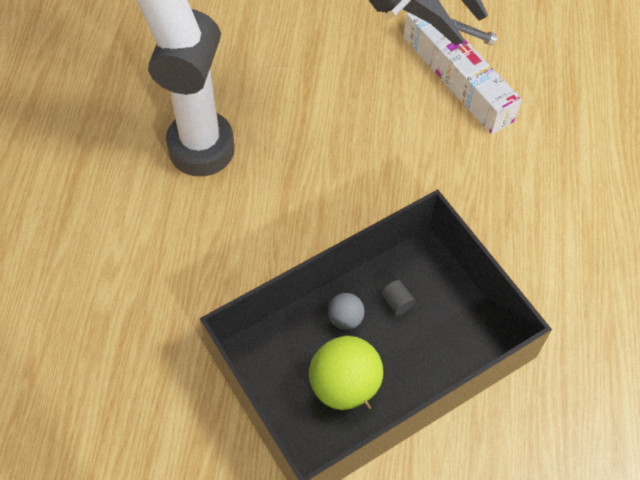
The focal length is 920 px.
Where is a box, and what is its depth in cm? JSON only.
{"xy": [465, 75], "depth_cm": 113.7}
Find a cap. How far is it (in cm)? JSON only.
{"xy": [398, 297], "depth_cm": 100.5}
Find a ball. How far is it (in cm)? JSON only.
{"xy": [346, 311], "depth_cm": 98.2}
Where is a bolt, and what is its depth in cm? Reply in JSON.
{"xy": [486, 37], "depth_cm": 86.4}
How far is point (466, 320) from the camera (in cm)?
102.0
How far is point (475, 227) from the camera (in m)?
1.083
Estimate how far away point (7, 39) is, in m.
1.218
